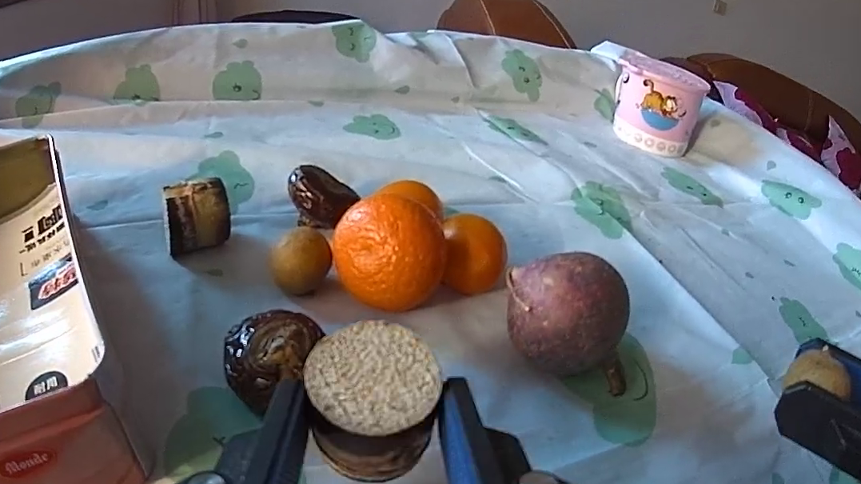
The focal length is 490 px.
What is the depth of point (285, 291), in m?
0.201
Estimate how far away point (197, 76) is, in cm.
38.7
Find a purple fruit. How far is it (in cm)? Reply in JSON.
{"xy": [570, 301], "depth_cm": 15.4}
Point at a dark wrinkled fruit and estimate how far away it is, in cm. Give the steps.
Position in the image: (268, 348)
Opposite edges: (231, 388), (303, 314)
Span in pixels = sqrt((303 - 231)**2 + (388 - 314)**2) = 103 px
Physical span ~ 3.4 cm
Distance = focal length * physical span / span in pixels = 490 * 3.4 / 103 = 16.2 cm
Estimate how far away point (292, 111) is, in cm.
38.7
